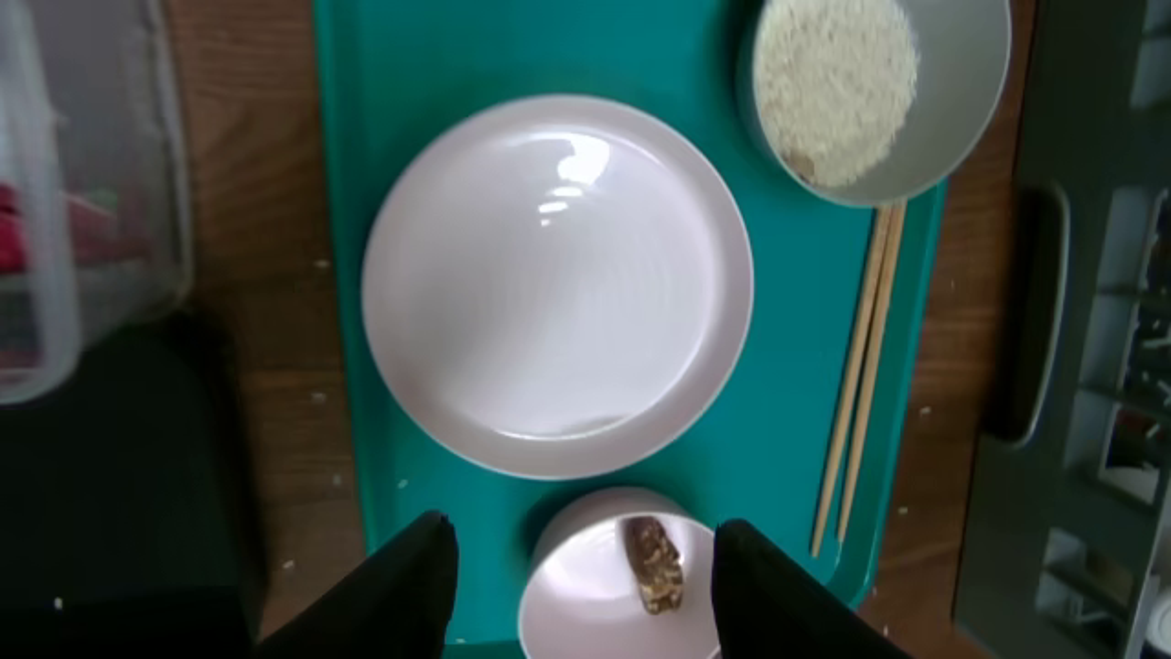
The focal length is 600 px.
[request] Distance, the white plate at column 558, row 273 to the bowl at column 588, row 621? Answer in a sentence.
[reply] It comes to 0.203 metres.
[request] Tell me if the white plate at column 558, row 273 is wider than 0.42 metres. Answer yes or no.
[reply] no
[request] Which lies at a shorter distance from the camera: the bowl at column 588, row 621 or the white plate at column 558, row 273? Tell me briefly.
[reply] The white plate, it seems.
